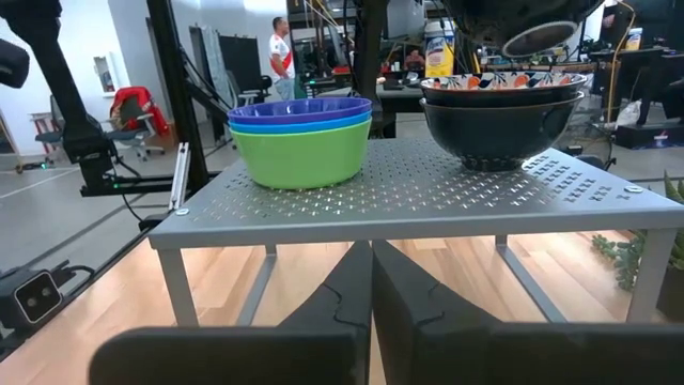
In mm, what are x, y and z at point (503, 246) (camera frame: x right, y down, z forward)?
(215, 69, 456)

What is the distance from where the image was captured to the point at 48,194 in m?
3.574

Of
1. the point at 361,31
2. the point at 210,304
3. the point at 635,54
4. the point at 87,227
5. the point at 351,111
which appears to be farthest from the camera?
the point at 635,54

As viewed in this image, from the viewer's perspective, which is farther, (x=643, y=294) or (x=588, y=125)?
(x=588, y=125)

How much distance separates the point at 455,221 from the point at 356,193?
0.256ft

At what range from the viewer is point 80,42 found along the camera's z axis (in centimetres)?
408.5

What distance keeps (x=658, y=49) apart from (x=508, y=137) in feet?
15.338

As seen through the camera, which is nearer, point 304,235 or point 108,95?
point 304,235

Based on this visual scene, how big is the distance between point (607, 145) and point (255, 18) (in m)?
4.107

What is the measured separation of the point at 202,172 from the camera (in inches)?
30.73

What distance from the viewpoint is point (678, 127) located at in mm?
3464

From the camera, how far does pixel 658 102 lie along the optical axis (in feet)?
11.726

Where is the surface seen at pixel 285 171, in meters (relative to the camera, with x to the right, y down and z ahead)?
(-0.040, -0.017, 0.253)

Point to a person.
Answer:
(280, 59)

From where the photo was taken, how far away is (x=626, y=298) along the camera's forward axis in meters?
0.347

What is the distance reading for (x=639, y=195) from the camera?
0.212m

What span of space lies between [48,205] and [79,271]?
364.3 cm

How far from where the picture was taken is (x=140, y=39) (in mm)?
4460
